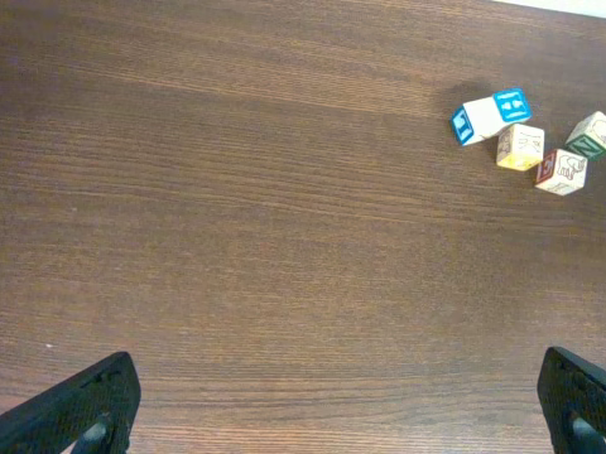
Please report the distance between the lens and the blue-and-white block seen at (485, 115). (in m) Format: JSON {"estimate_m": 0.371}
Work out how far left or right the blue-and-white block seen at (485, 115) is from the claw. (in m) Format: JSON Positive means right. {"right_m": 0.130}
